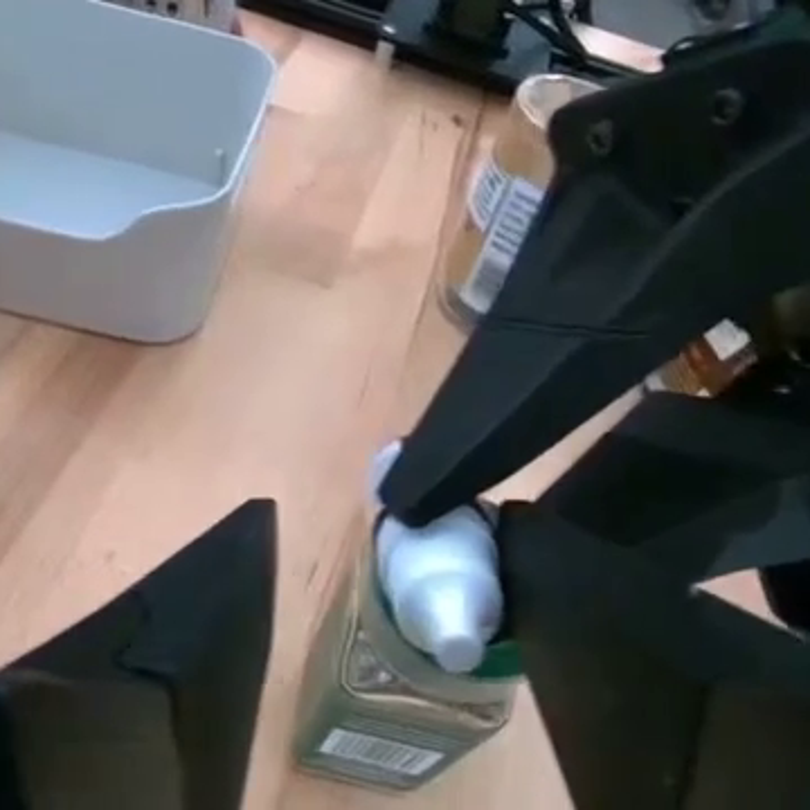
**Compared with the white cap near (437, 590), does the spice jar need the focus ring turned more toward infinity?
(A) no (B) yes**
(B)

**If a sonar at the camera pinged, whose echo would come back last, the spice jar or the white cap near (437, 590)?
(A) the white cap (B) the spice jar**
(B)

